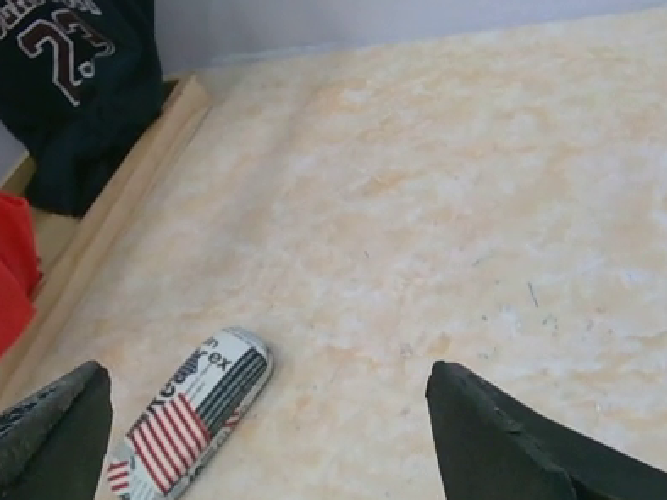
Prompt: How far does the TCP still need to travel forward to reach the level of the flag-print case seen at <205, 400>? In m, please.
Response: Around 0.175 meters forward.

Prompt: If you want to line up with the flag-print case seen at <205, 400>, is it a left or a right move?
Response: Left.

